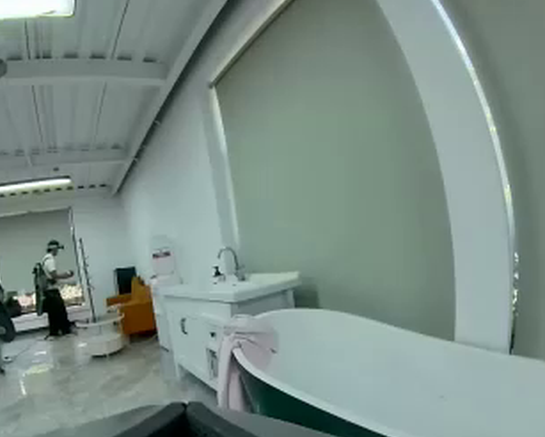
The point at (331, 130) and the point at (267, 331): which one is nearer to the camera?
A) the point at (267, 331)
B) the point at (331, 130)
A
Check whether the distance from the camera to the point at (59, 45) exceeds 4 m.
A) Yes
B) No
B
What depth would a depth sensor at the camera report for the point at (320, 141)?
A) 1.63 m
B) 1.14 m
A
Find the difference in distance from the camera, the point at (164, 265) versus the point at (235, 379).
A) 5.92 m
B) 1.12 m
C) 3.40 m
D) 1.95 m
D
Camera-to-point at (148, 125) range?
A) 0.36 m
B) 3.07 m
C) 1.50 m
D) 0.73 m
B
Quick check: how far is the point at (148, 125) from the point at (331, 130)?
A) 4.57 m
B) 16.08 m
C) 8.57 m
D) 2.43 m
D
